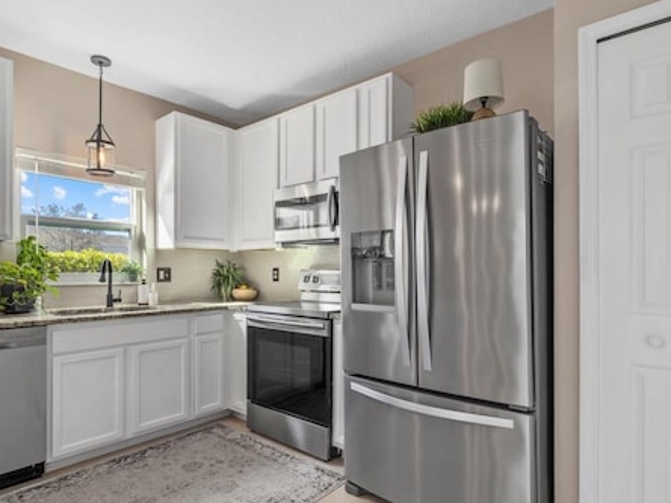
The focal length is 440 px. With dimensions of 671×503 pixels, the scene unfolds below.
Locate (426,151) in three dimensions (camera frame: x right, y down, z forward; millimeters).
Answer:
(404, -446, 2052)

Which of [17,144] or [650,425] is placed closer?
[650,425]

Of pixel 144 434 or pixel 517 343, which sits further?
pixel 144 434

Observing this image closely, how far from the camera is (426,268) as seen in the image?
6.55 feet

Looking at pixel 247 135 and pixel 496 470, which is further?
pixel 247 135

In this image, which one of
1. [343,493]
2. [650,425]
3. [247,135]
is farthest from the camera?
[247,135]

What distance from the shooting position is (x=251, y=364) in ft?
10.3

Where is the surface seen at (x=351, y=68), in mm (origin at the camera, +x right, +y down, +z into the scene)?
(100, -1330, 3305)

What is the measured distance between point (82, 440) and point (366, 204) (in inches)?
86.3

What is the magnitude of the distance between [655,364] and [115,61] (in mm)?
3512

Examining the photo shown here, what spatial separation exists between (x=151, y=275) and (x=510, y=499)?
296cm

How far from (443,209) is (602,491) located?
4.23 ft

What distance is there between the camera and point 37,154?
290 cm

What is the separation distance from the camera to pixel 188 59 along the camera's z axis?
307 centimetres

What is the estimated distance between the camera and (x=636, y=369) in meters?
1.73

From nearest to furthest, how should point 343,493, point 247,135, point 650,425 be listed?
point 650,425 < point 343,493 < point 247,135

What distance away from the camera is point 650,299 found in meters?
1.72

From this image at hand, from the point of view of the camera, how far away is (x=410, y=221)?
2.09m

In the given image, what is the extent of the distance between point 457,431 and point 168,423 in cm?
202

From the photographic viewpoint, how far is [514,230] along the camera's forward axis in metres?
1.81

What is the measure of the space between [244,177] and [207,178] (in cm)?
31

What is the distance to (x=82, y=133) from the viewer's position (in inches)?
124

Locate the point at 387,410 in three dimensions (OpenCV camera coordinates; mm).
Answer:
(248, 781, 2125)
